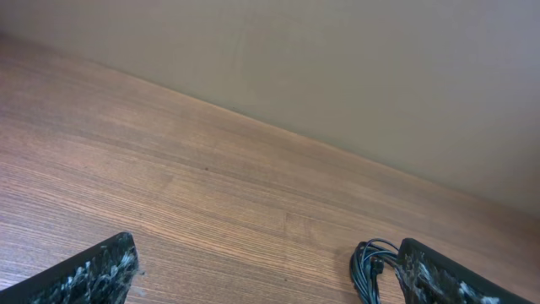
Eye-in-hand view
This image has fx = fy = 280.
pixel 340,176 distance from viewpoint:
0.536m
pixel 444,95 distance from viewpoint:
0.593m
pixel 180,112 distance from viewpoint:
0.521m
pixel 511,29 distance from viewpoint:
0.523m
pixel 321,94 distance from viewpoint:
0.603m
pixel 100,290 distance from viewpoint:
0.079m
